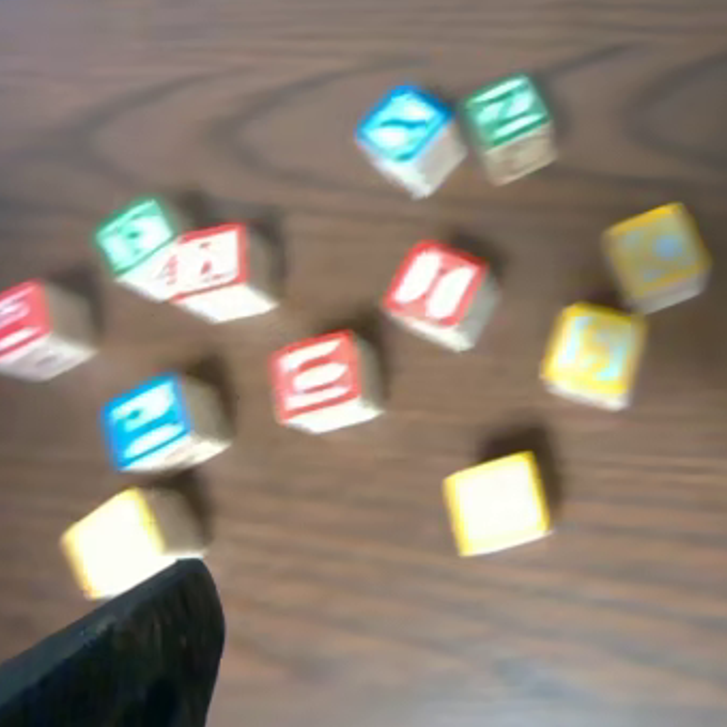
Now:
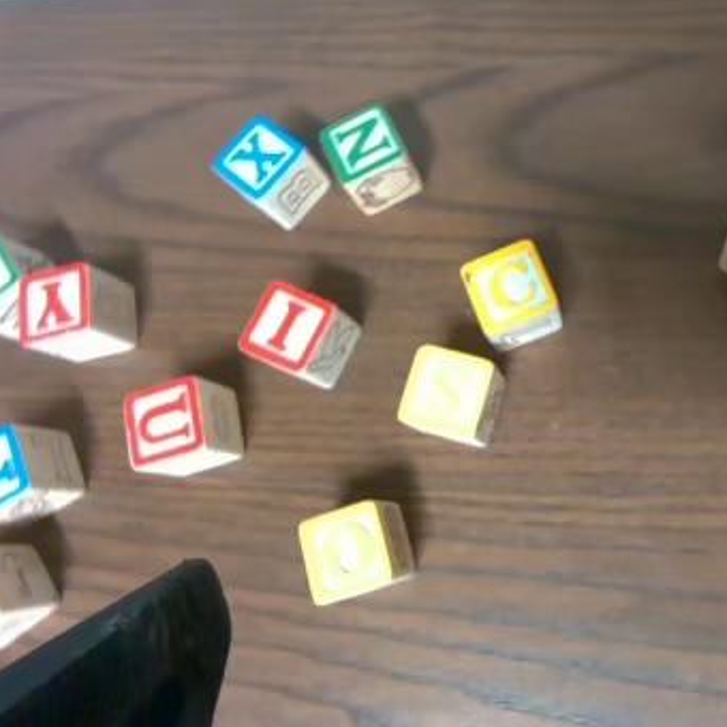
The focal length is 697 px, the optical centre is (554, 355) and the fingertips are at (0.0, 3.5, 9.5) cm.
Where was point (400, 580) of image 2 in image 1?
[542, 536]
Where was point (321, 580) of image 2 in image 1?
[466, 533]
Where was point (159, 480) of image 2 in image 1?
[299, 436]
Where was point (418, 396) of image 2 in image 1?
[562, 356]
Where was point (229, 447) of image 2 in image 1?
[373, 404]
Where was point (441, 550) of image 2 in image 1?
[580, 509]
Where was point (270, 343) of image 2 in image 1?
[415, 302]
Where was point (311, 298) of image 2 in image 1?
[462, 256]
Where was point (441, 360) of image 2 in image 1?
[587, 321]
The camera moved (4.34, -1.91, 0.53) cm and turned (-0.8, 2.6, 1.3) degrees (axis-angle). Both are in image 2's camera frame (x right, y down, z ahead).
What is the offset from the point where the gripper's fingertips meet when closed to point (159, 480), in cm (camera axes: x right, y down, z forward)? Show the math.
In image 1: (299, 436)
Lens distortion: small
Without the rotation = (299, 436) rotated by (0.8, -2.6, -1.3) degrees = (265, 434)
Disparity in x = 265 − 159 = 106 px
Pixels from centre = 265 − 554 = -289 px
Depth = (focal length × move right − pixels from centre × move ahead) ÷ disparity = (697 × 4.34 − (-289) × 0.53) ÷ 106 = (3024.98 − (-153.17)) ÷ 106 = 3178.15 ÷ 106 = 30.0 cm
Right of the camera ≈ -17.3 cm
Down from the camera ≈ 5.4 cm
From the fingertips = (right, down, depth) − fingertips = (-17.3, 5.4, 30.0) − (0.0, 3.5, 9.5) = (-17.3, 1.9, 20.5) cm
Between the fingers? no
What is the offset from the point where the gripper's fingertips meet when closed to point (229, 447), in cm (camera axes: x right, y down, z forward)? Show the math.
In image 1: (373, 404)
Lens distortion: small
Without the rotation = (373, 404) rotated by (0.8, -2.6, -1.3) degrees = (340, 399)
Disparity in x = 340 − 229 = 111 px
Pixels from centre = 340 − 554 = -214 px
Depth = (focal length × move right − pixels from centre × move ahead) ÷ disparity = (697 × 4.34 − (-214) × 0.53) ÷ 111 = (3024.98 − (-113.42)) ÷ 111 = 3138.4 ÷ 111 = 28.3 cm
Right of the camera ≈ -13.3 cm
Down from the camera ≈ 3.8 cm
From the fingertips = (right, down, depth) − fingertips = (-13.3, 3.8, 28.3) − (0.0, 3.5, 9.5) = (-13.3, 0.3, 18.8) cm
Between the fingers? no
